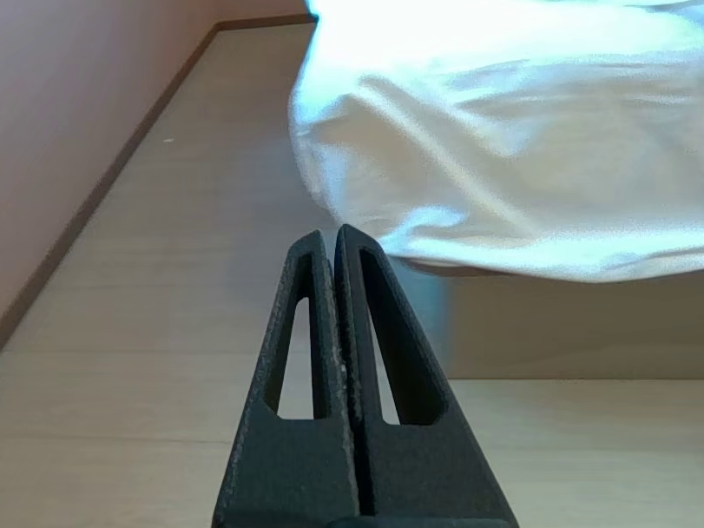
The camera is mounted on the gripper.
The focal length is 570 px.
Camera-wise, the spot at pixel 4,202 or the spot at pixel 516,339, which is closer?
The spot at pixel 516,339.
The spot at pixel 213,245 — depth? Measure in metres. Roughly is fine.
1.34m.
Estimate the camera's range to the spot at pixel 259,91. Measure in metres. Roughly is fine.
2.08m.
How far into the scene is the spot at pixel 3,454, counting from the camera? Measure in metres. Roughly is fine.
0.90m.
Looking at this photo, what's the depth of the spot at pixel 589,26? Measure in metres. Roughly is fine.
0.65m.
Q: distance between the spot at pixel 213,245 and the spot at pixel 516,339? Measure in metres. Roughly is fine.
0.74m.
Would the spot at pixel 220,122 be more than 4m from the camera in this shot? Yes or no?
No.
